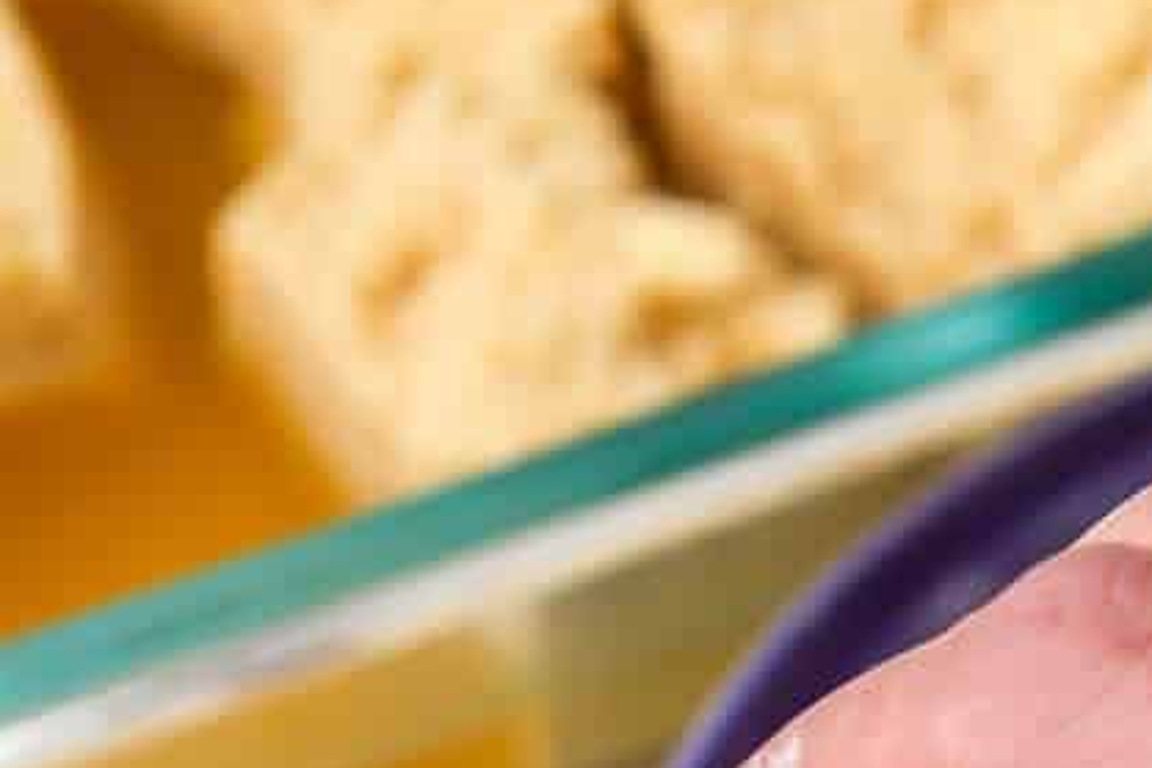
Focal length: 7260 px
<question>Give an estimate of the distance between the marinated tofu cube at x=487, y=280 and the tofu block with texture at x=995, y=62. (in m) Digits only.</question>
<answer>0.04</answer>
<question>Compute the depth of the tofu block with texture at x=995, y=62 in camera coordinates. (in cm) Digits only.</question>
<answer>50</answer>
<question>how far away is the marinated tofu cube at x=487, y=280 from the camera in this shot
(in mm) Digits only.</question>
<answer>481</answer>
